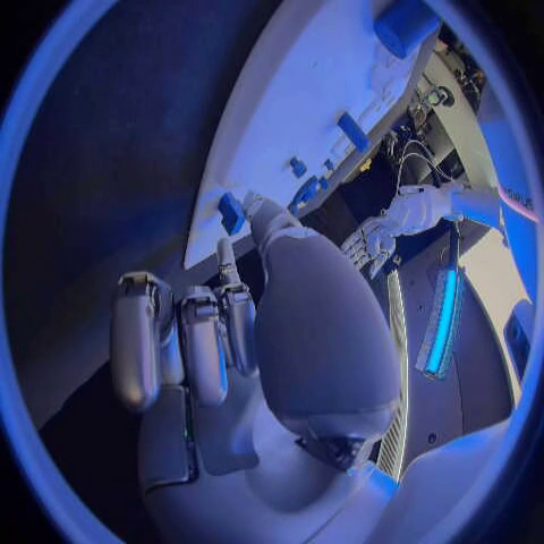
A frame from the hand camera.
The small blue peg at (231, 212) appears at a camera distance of one hundred twenty-two millimetres.
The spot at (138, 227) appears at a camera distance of eighty-one millimetres.
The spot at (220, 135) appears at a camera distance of seventy-four millimetres.
